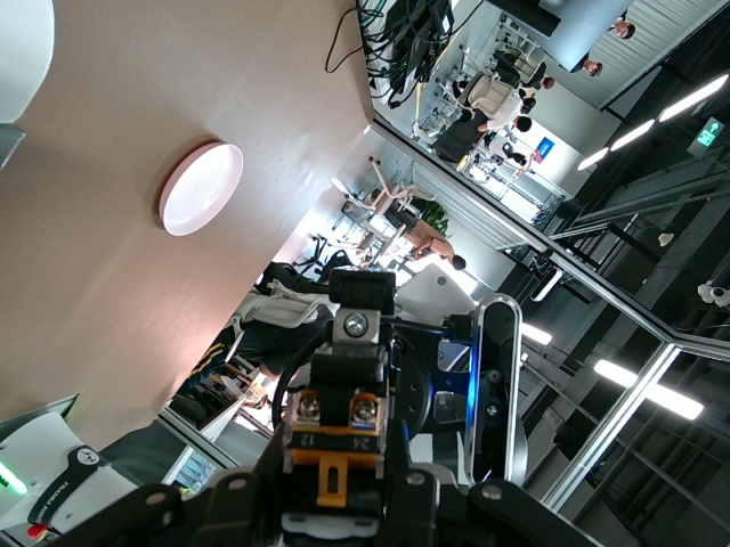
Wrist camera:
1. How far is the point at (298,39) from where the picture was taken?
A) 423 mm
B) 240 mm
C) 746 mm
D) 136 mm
C
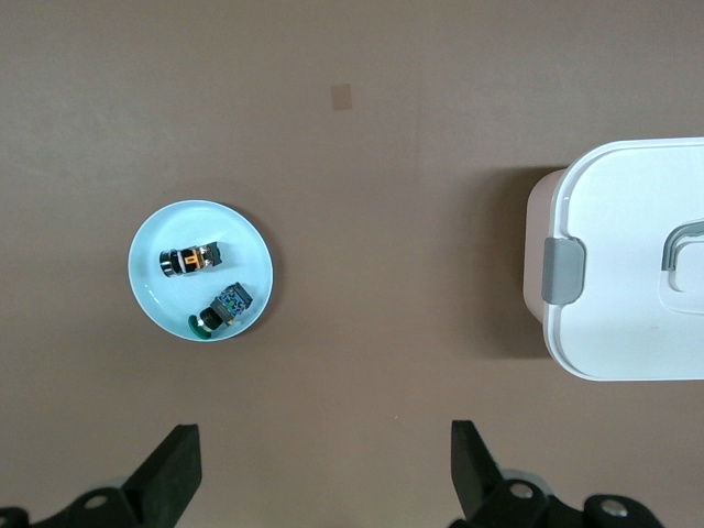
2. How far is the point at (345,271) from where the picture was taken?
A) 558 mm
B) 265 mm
A
